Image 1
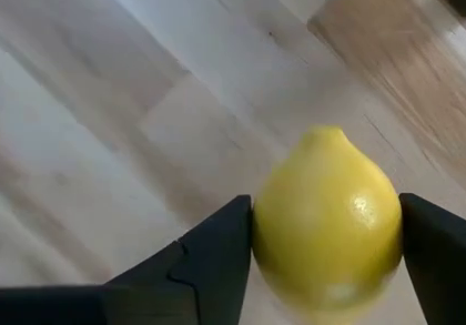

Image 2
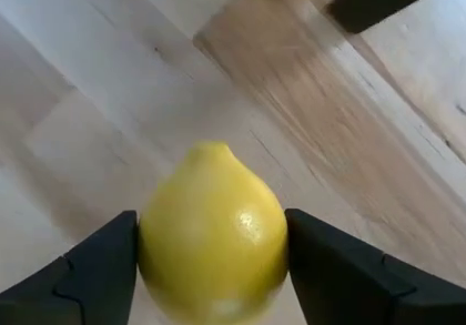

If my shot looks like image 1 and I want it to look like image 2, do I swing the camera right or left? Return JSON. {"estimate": "right"}
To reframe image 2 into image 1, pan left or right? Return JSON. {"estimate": "left"}
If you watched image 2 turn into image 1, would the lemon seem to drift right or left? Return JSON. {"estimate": "right"}
